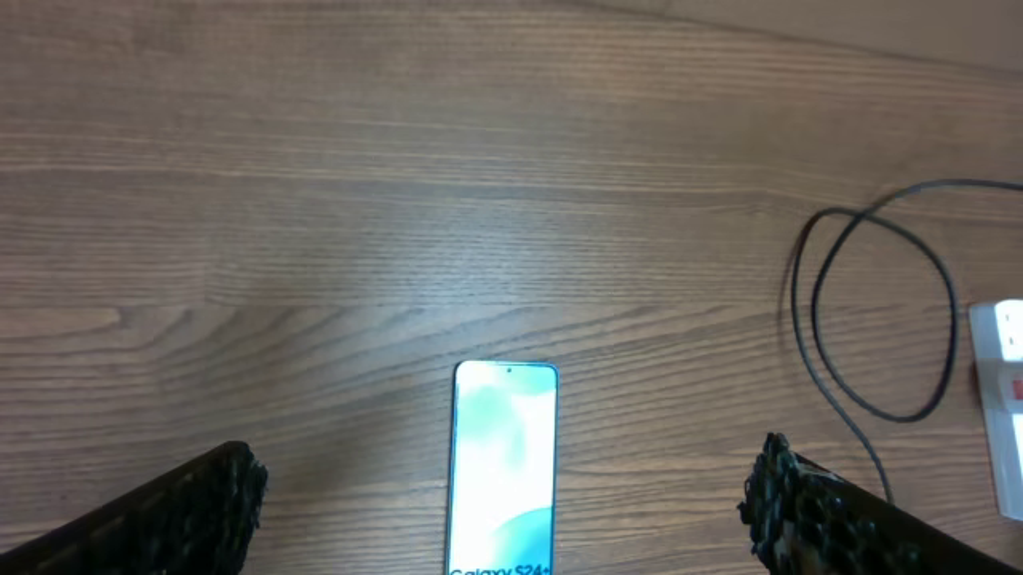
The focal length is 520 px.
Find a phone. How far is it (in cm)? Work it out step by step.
Pixel: (505, 390)
Endpoints: (452, 467), (555, 471)
Apparent size = sqrt((555 - 452)**2 + (471 - 467)**2) = 103 px
Real size ~ 7.5 cm
Distance from the camera = focal length * real size / apparent size = 520 * 7.5 / 103 = 37.9 cm
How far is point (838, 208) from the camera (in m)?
0.48
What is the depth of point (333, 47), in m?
0.38
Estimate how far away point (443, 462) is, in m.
0.36
